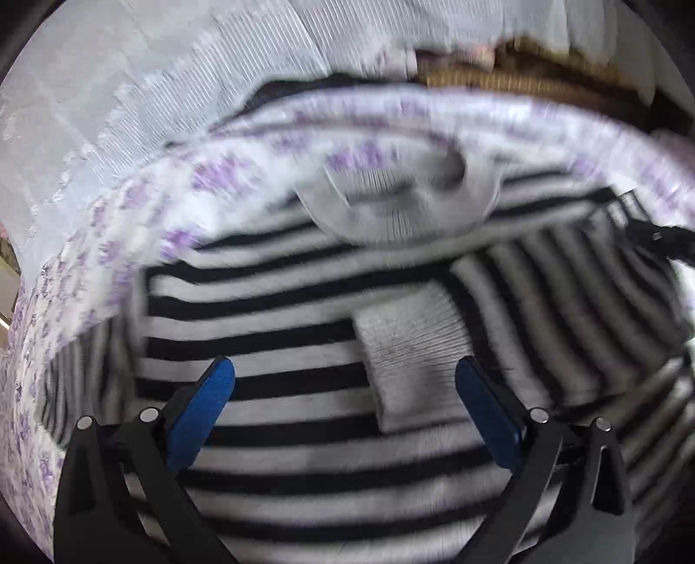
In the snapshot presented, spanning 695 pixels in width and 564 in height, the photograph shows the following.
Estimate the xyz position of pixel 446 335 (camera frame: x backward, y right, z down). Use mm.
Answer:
(-118, 49, 24)

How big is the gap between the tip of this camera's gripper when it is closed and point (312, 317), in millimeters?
27

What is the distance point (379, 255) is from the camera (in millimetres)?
159

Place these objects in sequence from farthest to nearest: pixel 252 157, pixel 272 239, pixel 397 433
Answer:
pixel 252 157
pixel 272 239
pixel 397 433

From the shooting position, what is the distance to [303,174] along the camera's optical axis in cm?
22.0

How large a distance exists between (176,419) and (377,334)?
0.10m

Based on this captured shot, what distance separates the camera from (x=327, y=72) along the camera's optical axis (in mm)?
332

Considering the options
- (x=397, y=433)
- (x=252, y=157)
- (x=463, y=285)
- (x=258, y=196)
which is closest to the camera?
(x=397, y=433)

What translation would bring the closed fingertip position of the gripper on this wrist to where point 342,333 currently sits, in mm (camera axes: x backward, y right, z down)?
(-3, -1, -11)

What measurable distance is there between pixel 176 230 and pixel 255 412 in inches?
7.14

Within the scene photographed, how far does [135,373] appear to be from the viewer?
11.9 centimetres

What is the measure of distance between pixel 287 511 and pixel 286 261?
144 millimetres

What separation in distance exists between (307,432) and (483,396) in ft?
0.25

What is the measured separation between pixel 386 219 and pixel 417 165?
0.07 meters

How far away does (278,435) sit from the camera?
109 mm

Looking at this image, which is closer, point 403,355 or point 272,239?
point 403,355

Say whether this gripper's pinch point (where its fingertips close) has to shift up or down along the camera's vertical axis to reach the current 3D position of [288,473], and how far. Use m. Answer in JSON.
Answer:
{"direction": "down", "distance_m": 0.050}

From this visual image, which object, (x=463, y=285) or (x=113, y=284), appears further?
(x=113, y=284)

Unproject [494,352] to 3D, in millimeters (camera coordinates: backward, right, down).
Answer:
(-107, 70, 31)

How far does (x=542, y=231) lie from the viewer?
138mm

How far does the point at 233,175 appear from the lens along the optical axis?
0.24 meters

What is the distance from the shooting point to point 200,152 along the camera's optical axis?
10.60 inches

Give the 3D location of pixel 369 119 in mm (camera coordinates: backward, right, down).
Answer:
(-229, 26, -166)

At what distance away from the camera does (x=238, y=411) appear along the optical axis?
0.385 feet

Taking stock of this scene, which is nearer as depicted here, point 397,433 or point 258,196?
point 397,433

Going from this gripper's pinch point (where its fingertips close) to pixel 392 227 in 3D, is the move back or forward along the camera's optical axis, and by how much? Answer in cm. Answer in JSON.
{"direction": "forward", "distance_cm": 3.8}

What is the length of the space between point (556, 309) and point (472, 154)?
0.14 m
